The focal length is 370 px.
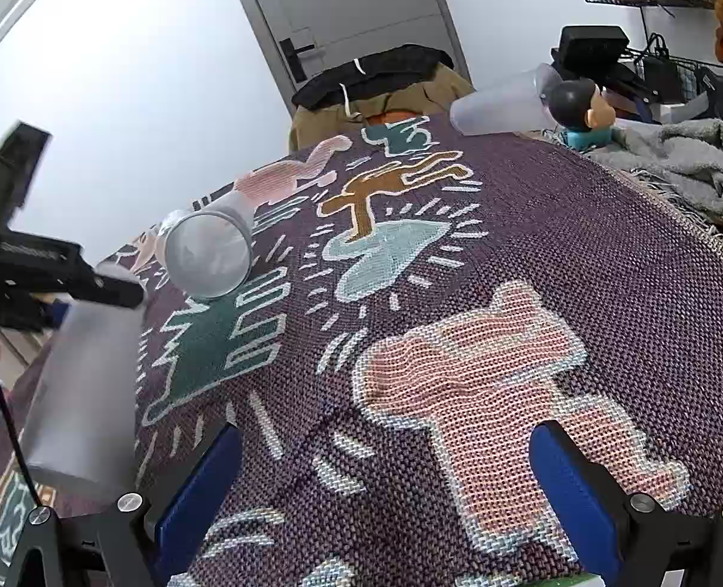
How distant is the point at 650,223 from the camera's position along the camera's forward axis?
19.0 cm

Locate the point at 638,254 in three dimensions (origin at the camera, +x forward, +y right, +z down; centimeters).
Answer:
(18.0, 16.9, -2.8)

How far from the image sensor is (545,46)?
832 millimetres

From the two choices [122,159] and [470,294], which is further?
[122,159]

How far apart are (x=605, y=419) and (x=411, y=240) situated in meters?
0.196

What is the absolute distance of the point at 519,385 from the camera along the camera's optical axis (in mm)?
150

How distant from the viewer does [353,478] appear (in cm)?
14.3

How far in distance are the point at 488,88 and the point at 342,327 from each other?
380 millimetres

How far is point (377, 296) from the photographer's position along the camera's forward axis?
0.244 m

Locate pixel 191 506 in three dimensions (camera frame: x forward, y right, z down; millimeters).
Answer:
(70, -41, 49)

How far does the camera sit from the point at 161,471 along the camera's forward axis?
187 mm

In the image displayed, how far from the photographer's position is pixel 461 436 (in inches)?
5.72

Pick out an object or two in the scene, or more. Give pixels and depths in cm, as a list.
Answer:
- grey towel [683,174]: 20.0 cm
- figurine [585,108]: 27.1 cm

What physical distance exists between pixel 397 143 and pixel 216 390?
0.434 meters

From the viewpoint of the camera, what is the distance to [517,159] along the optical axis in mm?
343

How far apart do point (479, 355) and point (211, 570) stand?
16.9cm

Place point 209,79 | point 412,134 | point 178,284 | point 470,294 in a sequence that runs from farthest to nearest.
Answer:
1. point 209,79
2. point 412,134
3. point 178,284
4. point 470,294

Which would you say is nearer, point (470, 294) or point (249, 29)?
point (470, 294)
